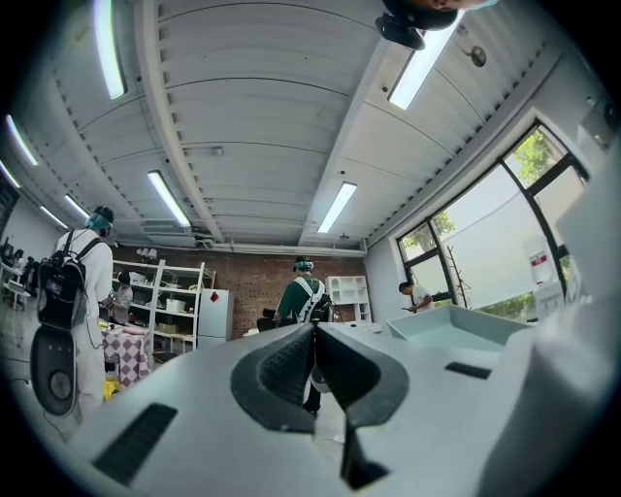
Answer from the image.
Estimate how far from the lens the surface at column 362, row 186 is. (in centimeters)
Around 219.8cm.
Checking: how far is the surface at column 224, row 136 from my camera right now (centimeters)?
Around 129.5cm.
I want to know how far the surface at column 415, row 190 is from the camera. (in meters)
Around 2.227m.
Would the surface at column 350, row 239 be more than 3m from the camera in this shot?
Yes.
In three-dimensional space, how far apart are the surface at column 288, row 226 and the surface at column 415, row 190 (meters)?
Around 2.515m.
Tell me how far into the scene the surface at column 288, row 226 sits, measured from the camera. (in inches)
Around 113.5in.
